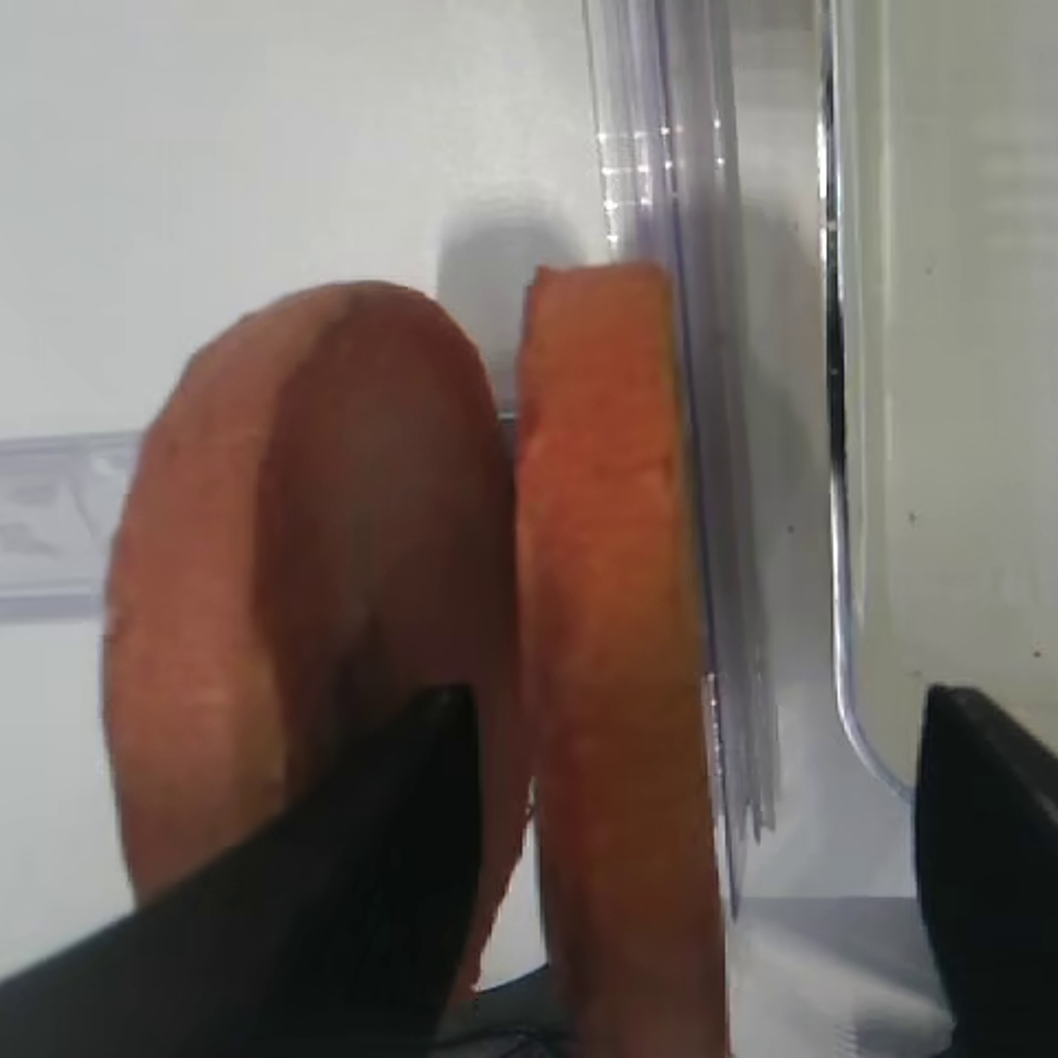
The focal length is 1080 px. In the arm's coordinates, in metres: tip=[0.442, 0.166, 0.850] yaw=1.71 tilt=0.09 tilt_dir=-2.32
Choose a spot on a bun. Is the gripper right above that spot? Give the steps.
Bun: pixel (613, 664)
Going straight down, the gripper lands at: (701, 729)
Offset right in the image ~ -0.006 m
Offset up in the image ~ 0.020 m
Image right, in the arm's axes = (cos(yaw), sin(yaw)) = (cos(1.71), sin(1.71)) = (-0.139, 0.990)
Image up, in the arm's axes = (-sin(yaw), cos(yaw)) = (-0.990, -0.139)
Move = offset right * image right + offset up * image up = -0.006 * (-0.139, 0.990) + 0.020 * (-0.990, -0.139) = (-0.019, -0.009) m
Target = tip + move = (0.442, 0.166) + (-0.019, -0.009) = (0.423, 0.157) m
Distance to move = sqrt((-0.019)**2 + (-0.009)**2) = 0.021 m
Lined up (within 0.02 m)? 0.021 >= 0.02, so no
